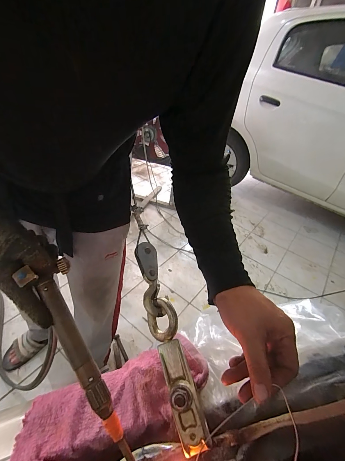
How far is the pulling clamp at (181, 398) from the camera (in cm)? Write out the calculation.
Edge pixels: (167, 342), (200, 453)
Physical size ≈ 16.5 cm
Apparent size = √((200 - 167)² + (453 - 342)²) = 116 px
Focal length ≈ 230 px
Depth = focal length · physical size / apparent size = 230 · 16.5 / 116 = 32.7 cm
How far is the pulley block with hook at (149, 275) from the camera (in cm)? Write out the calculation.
Edge pixels: (145, 242), (154, 316)
Physical size ≈ 13.8 cm
Apparent size = √((154 - 145)² + (316 - 242)²) = 75 px
Depth = focal length · physical size / apparent size = 230 · 13.8 / 75 = 42.3 cm
